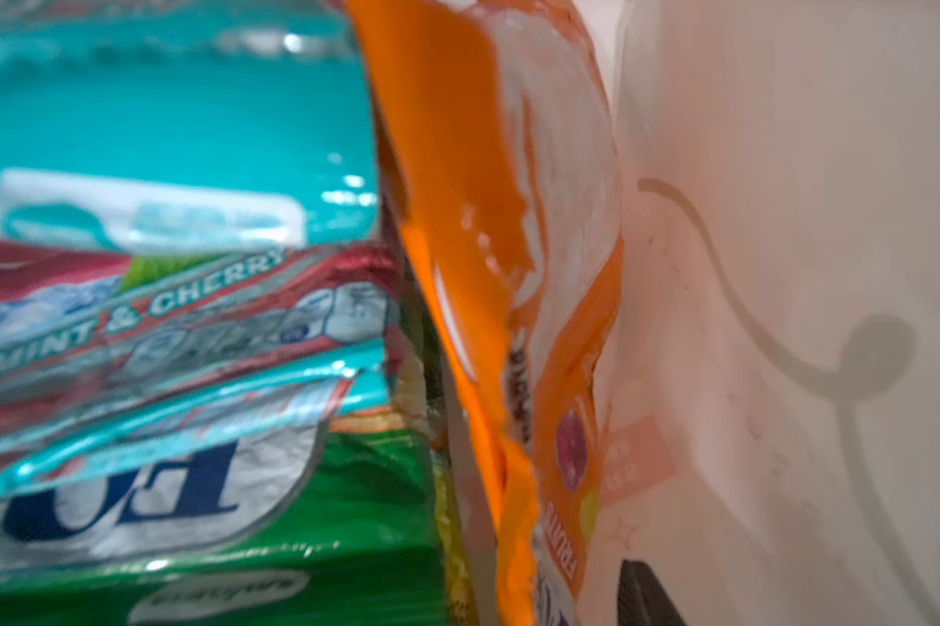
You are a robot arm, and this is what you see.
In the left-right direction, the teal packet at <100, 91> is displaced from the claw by 4.2 cm to the left.
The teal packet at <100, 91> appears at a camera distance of 5.2 cm.
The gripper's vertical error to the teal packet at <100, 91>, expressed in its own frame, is 8.2 cm up.
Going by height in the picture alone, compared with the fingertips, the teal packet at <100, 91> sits higher.
